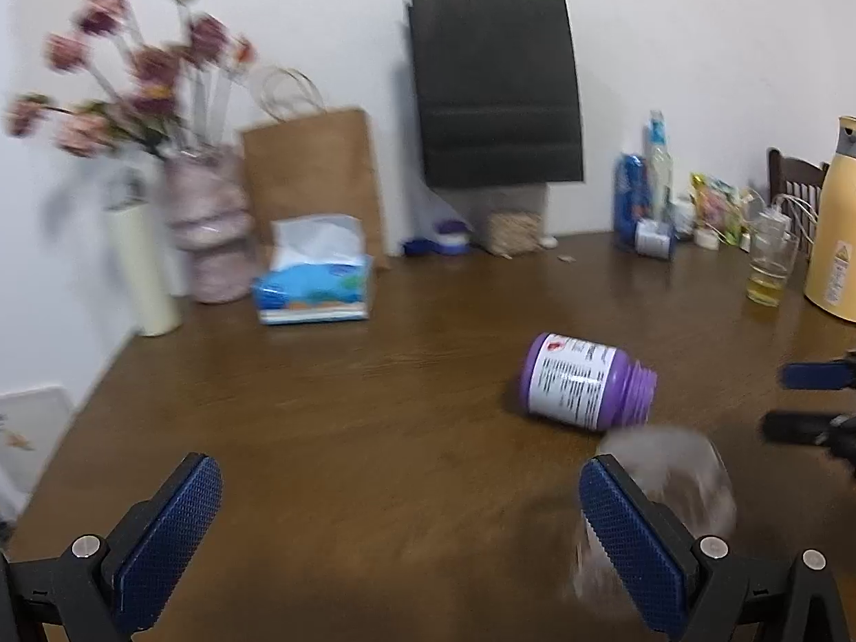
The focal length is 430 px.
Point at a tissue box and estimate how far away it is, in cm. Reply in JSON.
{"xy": [296, 294], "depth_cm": 49.1}
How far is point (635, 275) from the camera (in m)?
0.57
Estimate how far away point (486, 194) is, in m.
0.65
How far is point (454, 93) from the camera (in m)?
0.53
